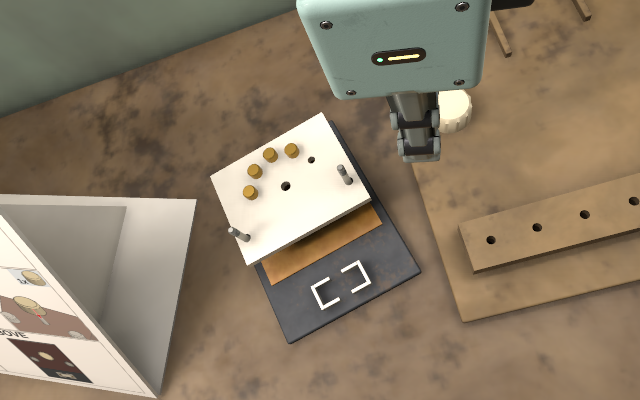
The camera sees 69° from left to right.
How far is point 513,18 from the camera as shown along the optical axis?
445mm

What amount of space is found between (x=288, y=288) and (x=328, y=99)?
0.199 meters

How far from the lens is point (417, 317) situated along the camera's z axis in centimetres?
39.5

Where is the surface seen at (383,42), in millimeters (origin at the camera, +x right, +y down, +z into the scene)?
(21, -53, 156)

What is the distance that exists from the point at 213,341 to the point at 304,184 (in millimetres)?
173

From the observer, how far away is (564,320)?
0.366 metres

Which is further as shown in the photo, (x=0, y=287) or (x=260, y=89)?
(x=260, y=89)

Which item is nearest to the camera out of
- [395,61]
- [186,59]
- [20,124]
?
[395,61]

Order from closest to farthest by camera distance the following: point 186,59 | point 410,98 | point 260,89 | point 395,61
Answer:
point 395,61 < point 410,98 < point 260,89 < point 186,59

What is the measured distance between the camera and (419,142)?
281 mm

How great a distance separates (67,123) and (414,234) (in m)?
0.439

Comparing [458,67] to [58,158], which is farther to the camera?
[58,158]

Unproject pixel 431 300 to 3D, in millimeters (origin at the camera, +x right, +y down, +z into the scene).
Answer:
(95, 86, 396)

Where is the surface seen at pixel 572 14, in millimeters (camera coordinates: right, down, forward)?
(235, -173, 431)

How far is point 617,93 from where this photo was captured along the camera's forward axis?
1.307ft

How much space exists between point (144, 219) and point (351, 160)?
0.750ft

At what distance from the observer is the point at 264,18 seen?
54.3cm

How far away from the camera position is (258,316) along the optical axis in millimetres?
430

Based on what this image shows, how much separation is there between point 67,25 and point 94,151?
0.138m

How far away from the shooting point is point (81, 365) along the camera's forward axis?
1.344ft

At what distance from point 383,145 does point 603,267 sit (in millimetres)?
211

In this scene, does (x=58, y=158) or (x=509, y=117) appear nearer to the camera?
(x=509, y=117)

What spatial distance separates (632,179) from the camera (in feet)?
1.167
